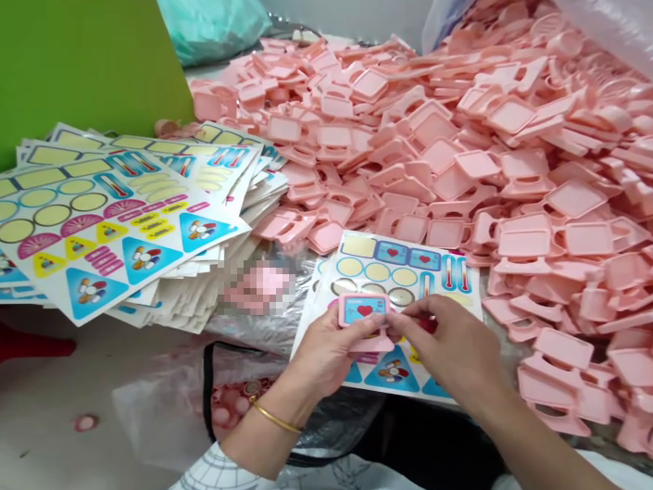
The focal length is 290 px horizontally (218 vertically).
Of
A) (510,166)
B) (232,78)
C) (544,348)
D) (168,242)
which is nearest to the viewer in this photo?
(168,242)

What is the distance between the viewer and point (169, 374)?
0.47 metres

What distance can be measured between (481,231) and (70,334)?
1.30m

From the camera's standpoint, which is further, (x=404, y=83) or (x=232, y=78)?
(x=232, y=78)

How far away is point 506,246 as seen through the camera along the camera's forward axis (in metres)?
0.40

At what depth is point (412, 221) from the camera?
0.46 metres

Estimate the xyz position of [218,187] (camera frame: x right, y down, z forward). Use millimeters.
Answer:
(-132, -91, 369)

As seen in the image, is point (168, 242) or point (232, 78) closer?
point (168, 242)

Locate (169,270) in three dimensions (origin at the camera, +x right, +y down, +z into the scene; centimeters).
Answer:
(-15.5, 3.4, 28.9)

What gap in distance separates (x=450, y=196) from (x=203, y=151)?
0.38m

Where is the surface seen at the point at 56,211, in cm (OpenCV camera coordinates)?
(-29.0, -4.7, 32.1)

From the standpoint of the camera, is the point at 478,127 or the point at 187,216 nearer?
the point at 187,216

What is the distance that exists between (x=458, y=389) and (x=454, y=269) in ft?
0.80

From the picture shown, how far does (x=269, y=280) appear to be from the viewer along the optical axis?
389 mm

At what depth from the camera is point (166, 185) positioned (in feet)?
1.19

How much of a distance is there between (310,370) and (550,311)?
0.33m

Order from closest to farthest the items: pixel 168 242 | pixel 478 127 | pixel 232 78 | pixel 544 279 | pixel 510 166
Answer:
pixel 168 242 → pixel 544 279 → pixel 510 166 → pixel 478 127 → pixel 232 78

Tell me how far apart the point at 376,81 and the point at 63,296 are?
61.4cm

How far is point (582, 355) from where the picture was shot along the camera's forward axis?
0.33m

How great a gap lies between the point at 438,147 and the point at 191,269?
1.325ft

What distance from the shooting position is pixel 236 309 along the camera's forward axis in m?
0.37

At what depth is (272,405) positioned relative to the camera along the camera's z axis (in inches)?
9.52

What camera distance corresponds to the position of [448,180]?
44.8cm
